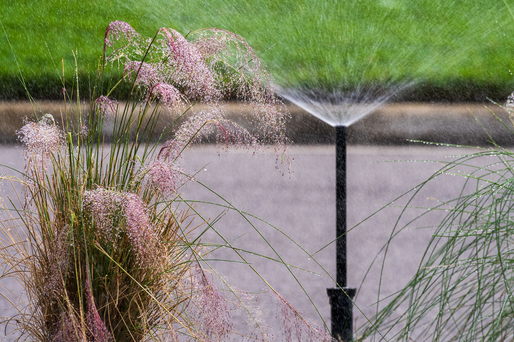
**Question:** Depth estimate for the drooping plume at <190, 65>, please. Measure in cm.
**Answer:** 120 cm

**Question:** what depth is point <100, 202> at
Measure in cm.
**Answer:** 121 cm

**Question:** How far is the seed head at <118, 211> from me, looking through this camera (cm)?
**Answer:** 126 cm

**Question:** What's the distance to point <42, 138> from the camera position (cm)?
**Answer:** 126 cm

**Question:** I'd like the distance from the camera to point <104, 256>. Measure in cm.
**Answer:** 130 cm

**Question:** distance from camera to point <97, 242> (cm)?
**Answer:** 127 cm

